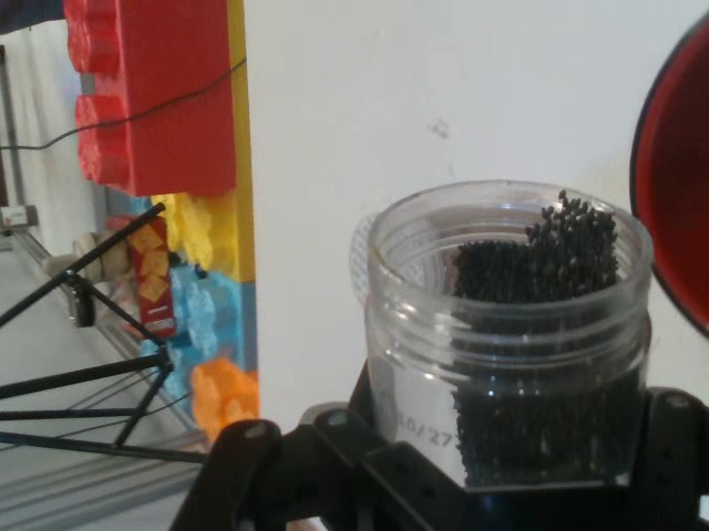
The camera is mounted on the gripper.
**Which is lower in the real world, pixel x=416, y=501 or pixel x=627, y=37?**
It's pixel x=627, y=37.

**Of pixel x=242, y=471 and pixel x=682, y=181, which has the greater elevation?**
Pixel x=242, y=471 is higher.

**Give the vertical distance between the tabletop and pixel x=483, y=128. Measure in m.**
Its height is 0.000m.

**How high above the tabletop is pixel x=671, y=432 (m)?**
Its height is 0.216m.

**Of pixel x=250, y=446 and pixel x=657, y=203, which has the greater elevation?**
It's pixel x=250, y=446.

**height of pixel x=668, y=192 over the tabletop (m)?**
It's 0.047m up.

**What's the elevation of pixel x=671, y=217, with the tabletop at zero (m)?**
It's 0.047m up.

